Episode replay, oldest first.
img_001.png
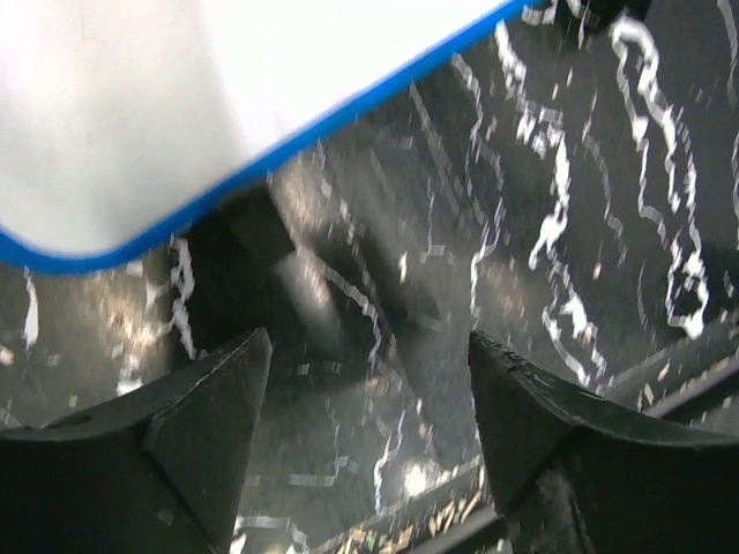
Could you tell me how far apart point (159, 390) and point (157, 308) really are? about 55mm
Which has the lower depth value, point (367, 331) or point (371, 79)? point (371, 79)
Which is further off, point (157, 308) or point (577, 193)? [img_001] point (577, 193)
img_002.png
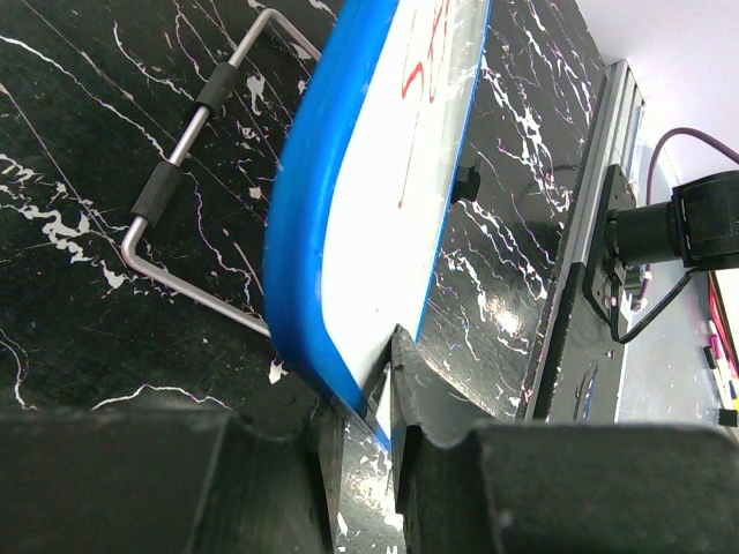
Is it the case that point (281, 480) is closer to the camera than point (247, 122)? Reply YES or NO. YES
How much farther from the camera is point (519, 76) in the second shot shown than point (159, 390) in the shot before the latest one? 327mm
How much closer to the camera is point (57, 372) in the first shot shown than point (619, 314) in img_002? 344mm
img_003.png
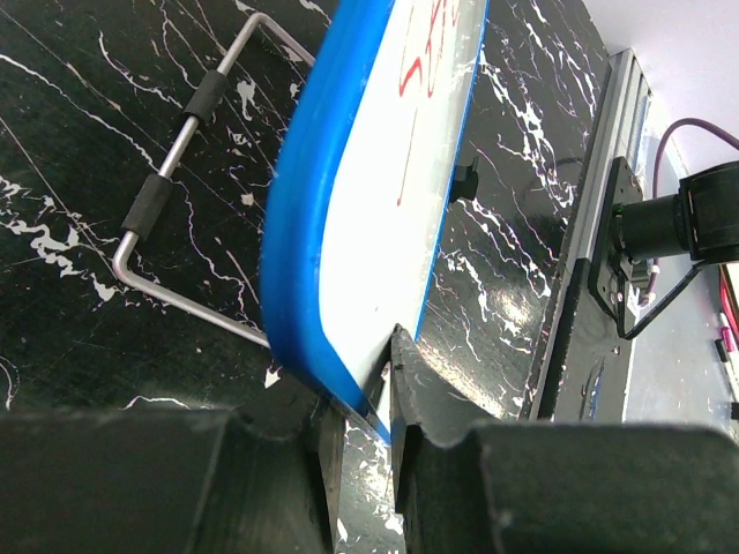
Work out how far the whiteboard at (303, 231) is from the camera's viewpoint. about 46mm
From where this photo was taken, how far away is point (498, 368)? about 333mm
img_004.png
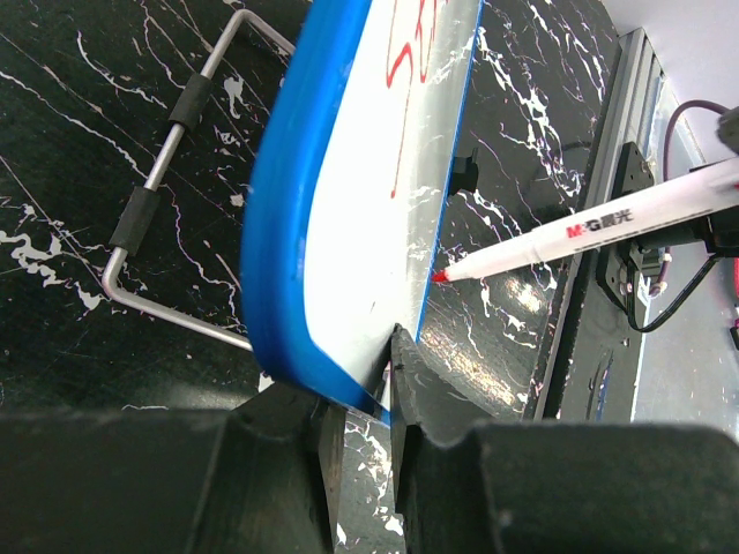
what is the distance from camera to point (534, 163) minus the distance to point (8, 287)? about 231mm
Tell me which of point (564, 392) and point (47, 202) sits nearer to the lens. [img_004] point (47, 202)
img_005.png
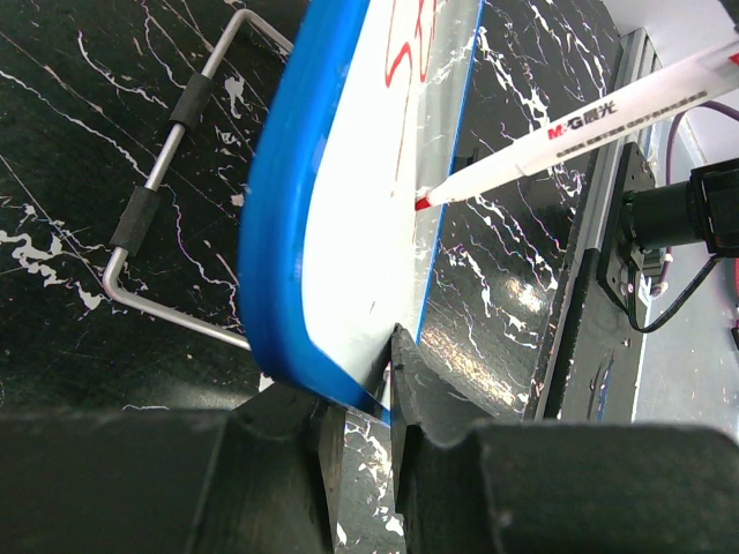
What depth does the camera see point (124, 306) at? about 178mm
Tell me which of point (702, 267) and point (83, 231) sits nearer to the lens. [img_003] point (83, 231)
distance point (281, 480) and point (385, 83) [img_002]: about 53mm
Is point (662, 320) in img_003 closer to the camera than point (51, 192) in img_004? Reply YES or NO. NO
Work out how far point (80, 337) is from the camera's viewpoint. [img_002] about 165mm
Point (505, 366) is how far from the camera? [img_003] about 340mm
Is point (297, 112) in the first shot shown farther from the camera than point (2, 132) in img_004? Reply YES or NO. NO
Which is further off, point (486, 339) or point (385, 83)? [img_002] point (486, 339)
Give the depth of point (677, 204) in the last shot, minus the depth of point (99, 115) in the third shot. 245mm
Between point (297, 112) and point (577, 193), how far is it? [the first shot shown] about 118mm
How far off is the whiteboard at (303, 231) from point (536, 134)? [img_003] about 426mm
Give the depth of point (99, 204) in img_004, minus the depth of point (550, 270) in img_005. -206mm
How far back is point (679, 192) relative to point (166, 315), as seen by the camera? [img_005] about 240mm
